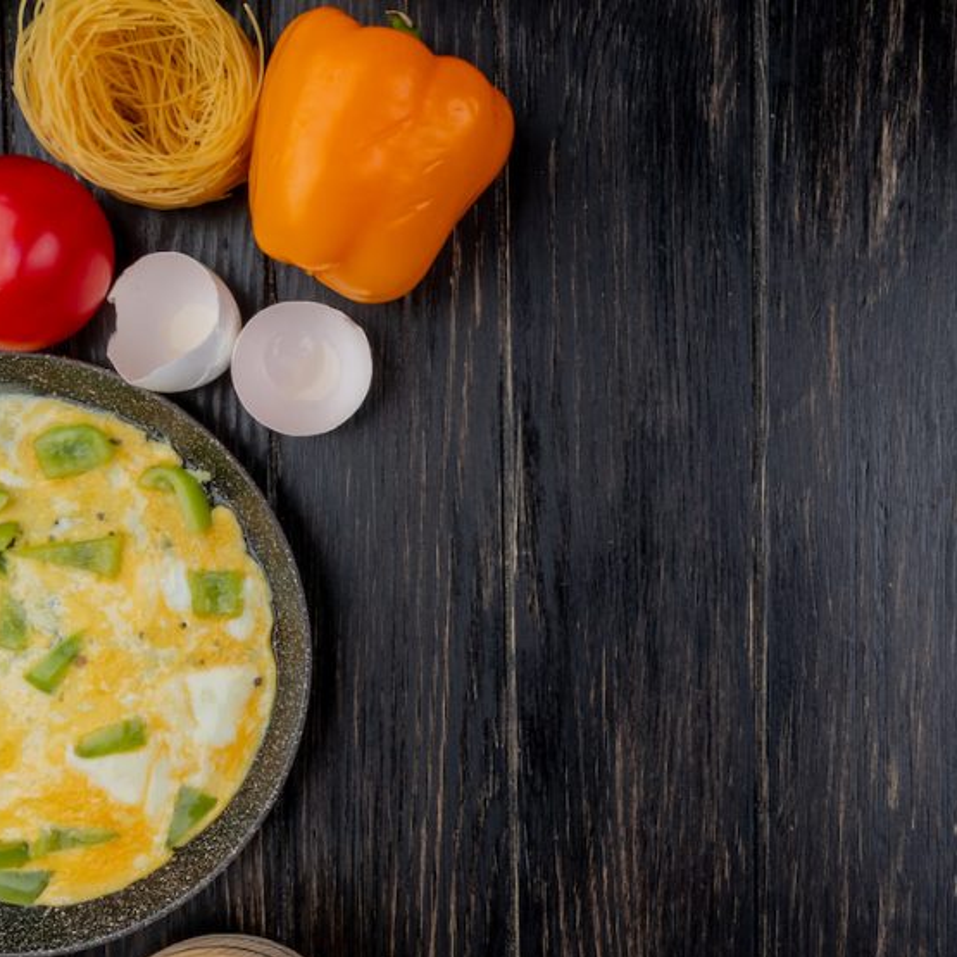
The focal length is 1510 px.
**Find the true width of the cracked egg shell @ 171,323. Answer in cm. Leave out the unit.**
4.0

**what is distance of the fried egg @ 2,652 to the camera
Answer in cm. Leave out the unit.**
49.0

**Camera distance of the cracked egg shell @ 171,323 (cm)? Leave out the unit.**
50.3

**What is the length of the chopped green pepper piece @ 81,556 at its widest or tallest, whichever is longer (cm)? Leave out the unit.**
3.4

